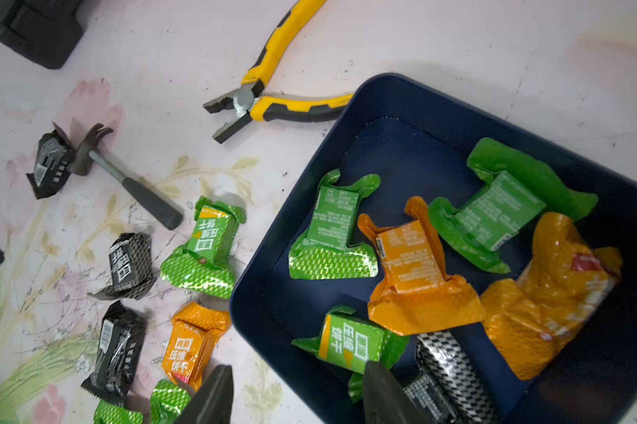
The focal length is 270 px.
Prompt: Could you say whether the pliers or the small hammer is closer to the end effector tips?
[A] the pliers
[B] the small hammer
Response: A

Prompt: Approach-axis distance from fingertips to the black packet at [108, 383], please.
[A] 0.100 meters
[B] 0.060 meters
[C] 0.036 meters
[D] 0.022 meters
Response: A

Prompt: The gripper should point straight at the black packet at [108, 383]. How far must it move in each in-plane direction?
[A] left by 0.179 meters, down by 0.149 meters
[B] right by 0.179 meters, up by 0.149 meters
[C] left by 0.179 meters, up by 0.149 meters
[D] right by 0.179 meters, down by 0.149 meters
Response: A

